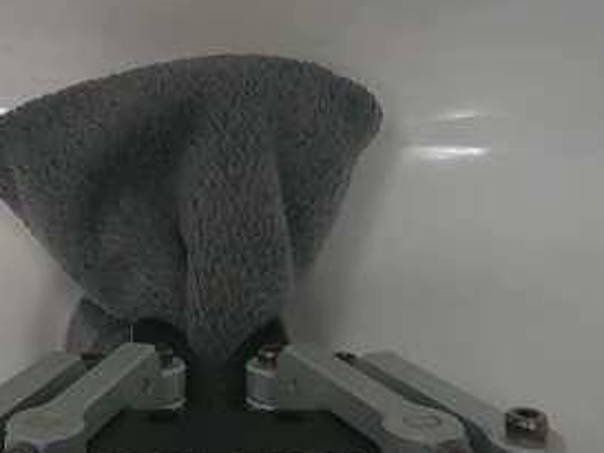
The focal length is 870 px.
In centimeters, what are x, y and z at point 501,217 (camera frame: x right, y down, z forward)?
(5.0, -0.3, 23.2)

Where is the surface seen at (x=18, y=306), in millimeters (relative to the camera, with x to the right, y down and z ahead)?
(-76, 22, 227)

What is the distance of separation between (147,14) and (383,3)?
0.061 metres

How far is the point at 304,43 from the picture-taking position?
22.1 centimetres

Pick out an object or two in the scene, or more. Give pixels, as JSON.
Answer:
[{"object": "dark grey towel", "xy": [184, 180]}]

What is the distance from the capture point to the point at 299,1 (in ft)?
0.711

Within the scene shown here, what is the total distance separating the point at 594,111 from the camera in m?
0.225

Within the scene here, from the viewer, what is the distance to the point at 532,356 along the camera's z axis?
0.738 feet

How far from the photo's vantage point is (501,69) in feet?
0.735

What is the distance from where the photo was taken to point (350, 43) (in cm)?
22.2

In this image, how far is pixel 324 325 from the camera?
22.2 cm

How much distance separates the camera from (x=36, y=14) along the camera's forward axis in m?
0.222
